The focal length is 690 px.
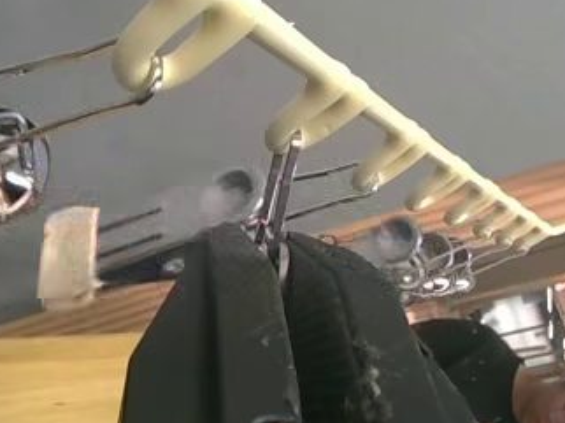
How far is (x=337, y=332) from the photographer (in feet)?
0.240

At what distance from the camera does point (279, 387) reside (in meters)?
0.064

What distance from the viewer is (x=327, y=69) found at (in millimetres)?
112

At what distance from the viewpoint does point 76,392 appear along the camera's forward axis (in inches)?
16.63

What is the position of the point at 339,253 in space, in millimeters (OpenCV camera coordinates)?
(7, 5, 88)

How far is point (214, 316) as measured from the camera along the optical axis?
0.070 metres

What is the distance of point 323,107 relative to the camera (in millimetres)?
117

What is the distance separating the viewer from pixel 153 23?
0.095m

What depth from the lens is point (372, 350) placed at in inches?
2.77

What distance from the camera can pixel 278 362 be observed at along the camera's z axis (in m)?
0.066
